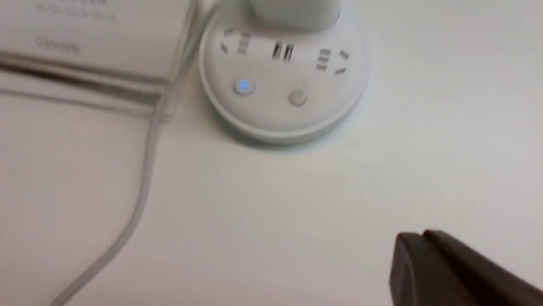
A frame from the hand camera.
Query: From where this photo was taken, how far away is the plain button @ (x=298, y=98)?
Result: 28.7 cm
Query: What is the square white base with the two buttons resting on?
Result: The base with the two buttons is actually round, and it rests on a pale, whitish surface.
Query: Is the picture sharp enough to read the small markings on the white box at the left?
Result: No, the picture is too blurry to read those markings.
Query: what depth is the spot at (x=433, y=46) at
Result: 32.0 cm
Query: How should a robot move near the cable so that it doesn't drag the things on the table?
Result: Steer clear without snagging it.
